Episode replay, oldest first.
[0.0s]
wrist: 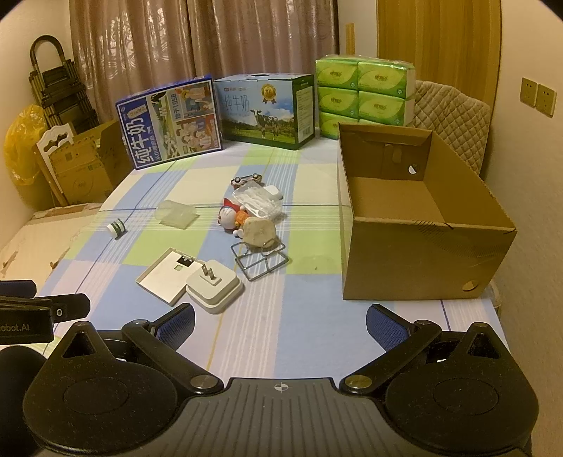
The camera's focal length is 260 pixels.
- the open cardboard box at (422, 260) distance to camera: 27 centimetres.
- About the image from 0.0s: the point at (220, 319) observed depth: 32 centimetres.
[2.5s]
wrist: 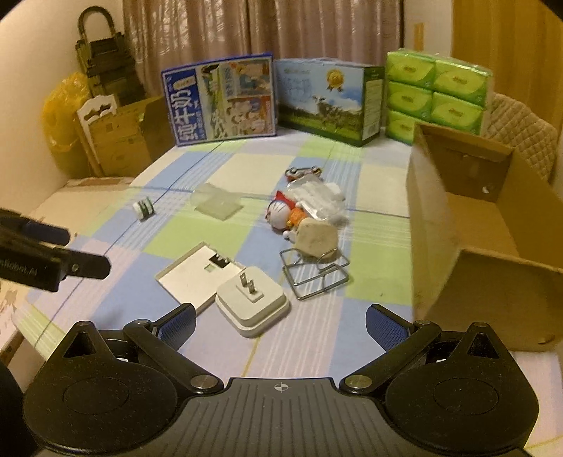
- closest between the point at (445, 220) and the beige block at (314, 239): The point at (445, 220).
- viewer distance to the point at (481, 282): 16 centimetres.
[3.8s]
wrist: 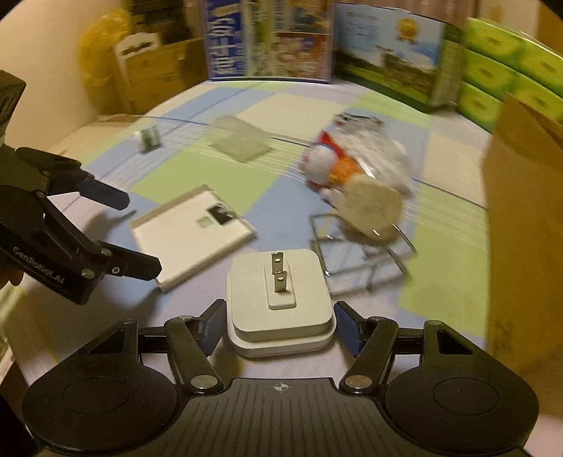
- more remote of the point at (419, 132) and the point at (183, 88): The point at (183, 88).
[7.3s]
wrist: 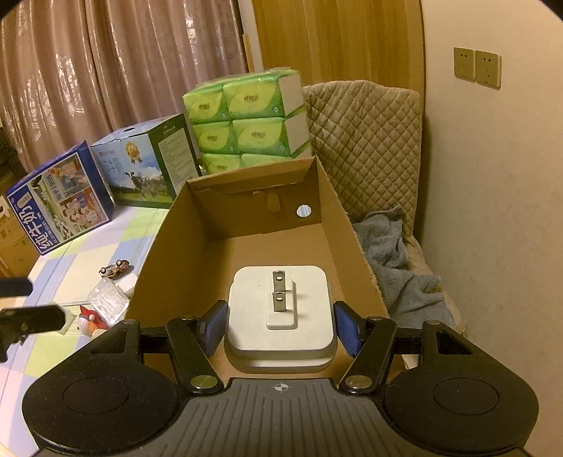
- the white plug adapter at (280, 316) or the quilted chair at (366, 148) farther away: The quilted chair.
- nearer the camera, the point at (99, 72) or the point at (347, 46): The point at (347, 46).
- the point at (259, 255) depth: 42 centimetres.
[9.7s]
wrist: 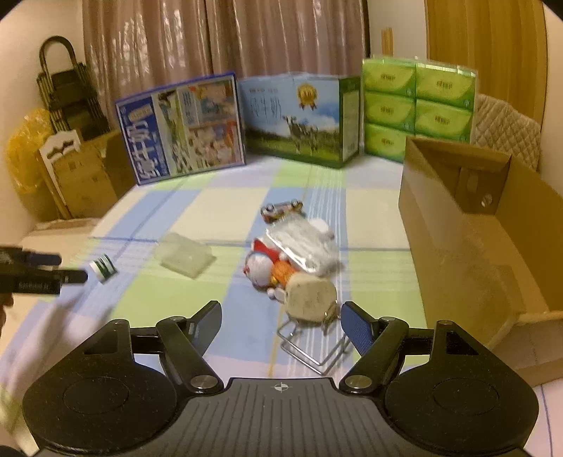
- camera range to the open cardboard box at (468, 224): 16 centimetres.
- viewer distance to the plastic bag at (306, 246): 31 centimetres.
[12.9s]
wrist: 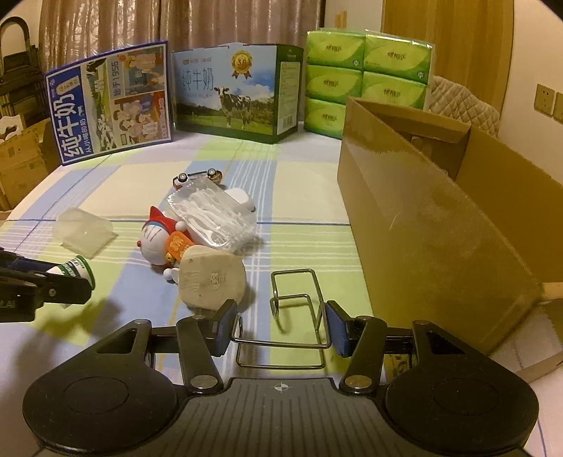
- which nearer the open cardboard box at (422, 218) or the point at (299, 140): The open cardboard box at (422, 218).
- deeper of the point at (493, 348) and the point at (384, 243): The point at (384, 243).
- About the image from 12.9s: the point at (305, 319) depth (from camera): 20 centimetres.
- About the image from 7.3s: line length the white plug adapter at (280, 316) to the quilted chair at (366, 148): 69 centimetres.
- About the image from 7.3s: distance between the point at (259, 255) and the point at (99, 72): 149 centimetres.
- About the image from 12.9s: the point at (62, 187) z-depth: 36 centimetres.
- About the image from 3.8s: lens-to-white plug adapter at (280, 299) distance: 13 centimetres.
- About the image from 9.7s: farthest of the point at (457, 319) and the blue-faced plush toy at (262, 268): The blue-faced plush toy at (262, 268).
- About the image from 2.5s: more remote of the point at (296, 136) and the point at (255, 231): The point at (296, 136).
